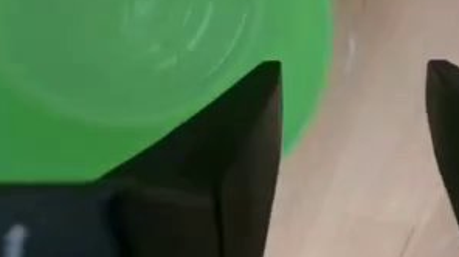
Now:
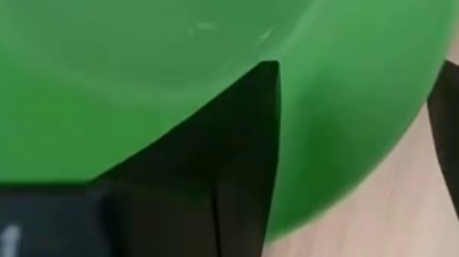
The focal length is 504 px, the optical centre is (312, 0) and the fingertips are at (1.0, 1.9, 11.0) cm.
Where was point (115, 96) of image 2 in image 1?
[81, 121]
